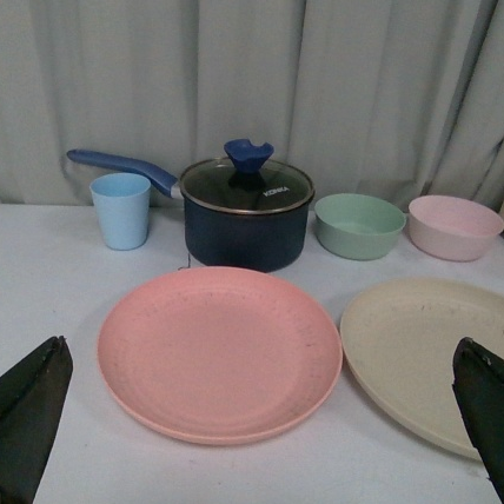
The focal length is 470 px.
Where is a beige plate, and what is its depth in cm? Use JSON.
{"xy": [445, 346], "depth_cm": 46.3}
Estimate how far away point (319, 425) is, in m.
0.392
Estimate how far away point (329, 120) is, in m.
0.623
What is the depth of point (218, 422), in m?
0.391
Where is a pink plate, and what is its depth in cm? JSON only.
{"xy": [219, 352], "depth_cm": 45.9}
